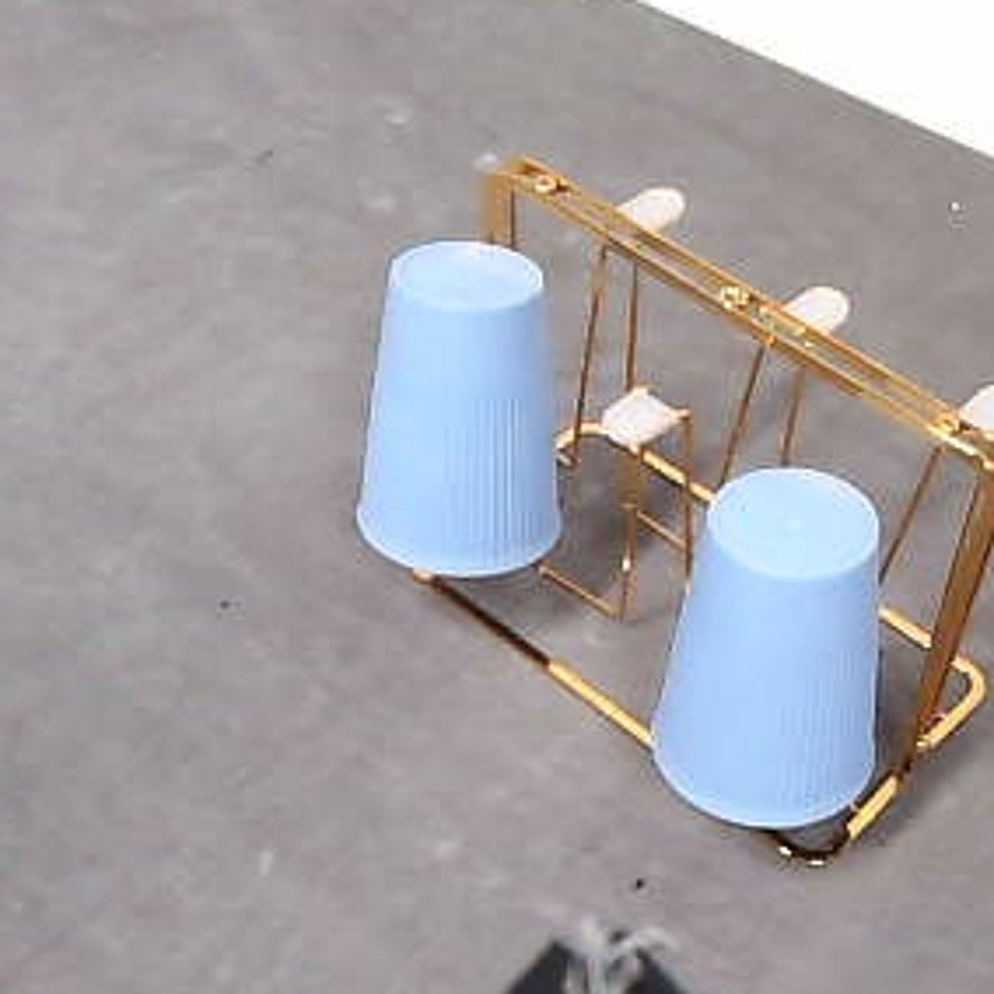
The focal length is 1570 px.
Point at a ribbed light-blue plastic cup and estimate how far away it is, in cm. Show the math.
Pixel: (460, 453)
Opposite edges: (458, 243), (458, 575)
Span in the image = 575 - 243 = 332 px
Physical span: about 11.9 cm
Depth = focal length * physical span / span in the image = 1570 * 11.9 / 332 = 56.3 cm
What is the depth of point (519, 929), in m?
0.572
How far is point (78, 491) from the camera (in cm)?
68.8
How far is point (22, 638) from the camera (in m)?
0.636
